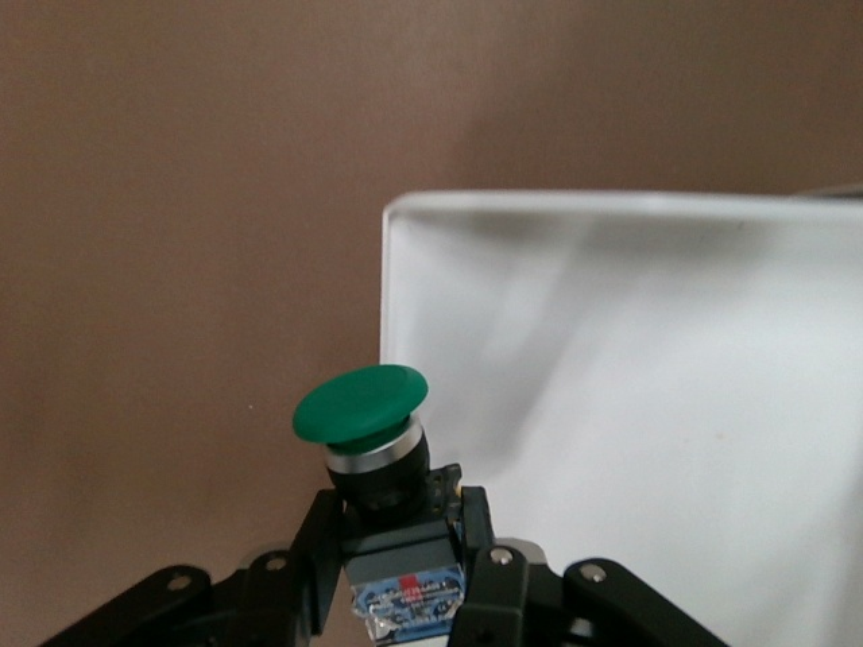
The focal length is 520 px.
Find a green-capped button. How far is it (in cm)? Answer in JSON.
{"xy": [358, 410], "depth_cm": 13.7}
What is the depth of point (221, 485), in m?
0.296
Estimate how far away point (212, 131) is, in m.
0.255
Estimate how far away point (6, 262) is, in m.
0.268
